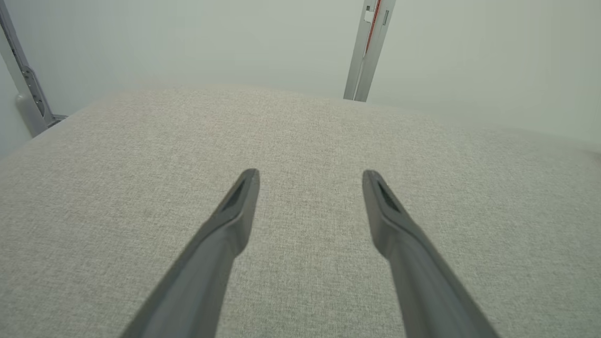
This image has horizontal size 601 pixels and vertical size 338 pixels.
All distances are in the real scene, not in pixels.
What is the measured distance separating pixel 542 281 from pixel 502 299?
4.8cm

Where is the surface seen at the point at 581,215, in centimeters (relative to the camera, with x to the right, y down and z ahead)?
(31.5, 5.2, 27.1)

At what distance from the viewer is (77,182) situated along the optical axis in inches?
9.23

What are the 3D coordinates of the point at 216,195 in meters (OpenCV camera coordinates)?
(-0.077, 0.025, 0.237)

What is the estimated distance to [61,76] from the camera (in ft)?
2.56

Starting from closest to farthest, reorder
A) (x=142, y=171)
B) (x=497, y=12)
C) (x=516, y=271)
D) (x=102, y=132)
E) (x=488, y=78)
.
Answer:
(x=516, y=271) < (x=142, y=171) < (x=102, y=132) < (x=497, y=12) < (x=488, y=78)

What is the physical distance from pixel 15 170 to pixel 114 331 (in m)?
0.22

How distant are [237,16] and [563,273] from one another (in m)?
0.79

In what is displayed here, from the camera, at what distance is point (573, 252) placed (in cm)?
23.0

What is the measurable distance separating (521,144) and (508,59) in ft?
1.60

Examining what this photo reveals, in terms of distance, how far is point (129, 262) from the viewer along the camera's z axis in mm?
184

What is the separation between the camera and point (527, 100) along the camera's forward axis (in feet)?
2.59

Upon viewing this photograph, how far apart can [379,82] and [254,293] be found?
742mm

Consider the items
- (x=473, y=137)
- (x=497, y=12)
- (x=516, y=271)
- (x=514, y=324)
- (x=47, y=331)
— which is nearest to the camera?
(x=47, y=331)

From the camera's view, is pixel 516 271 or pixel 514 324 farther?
pixel 516 271

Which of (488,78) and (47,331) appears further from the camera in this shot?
(488,78)

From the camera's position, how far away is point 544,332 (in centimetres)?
17.7

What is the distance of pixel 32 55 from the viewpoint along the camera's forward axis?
740mm

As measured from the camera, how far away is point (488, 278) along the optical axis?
20.3 cm

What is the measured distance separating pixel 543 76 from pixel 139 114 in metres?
1.05

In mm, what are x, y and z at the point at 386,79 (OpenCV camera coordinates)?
(260, -271, 767)

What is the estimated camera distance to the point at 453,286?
2.38 inches

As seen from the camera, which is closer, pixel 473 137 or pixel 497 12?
pixel 473 137
